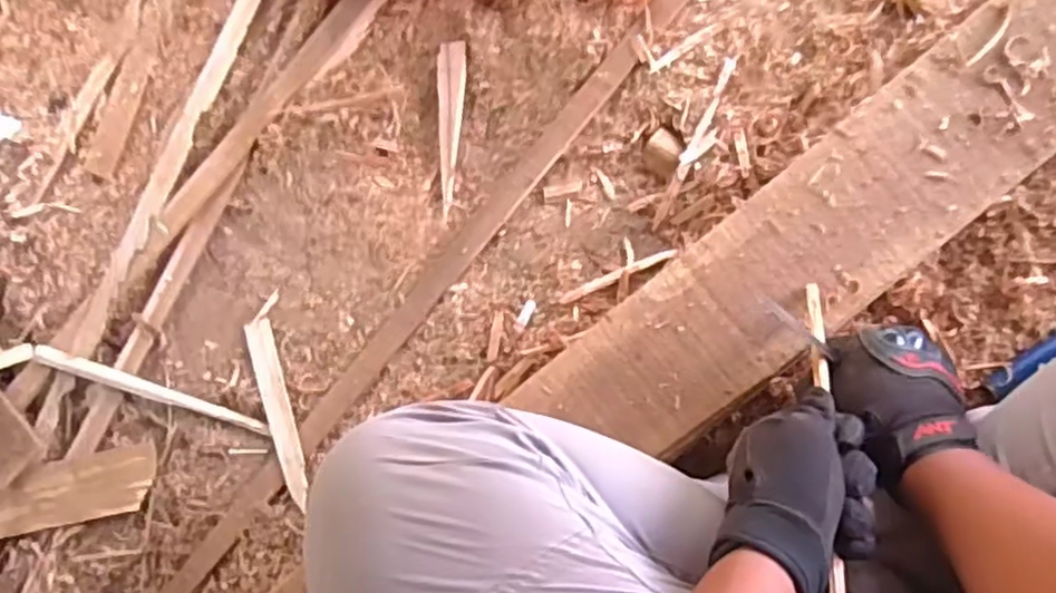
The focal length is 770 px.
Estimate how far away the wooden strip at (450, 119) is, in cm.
70.4
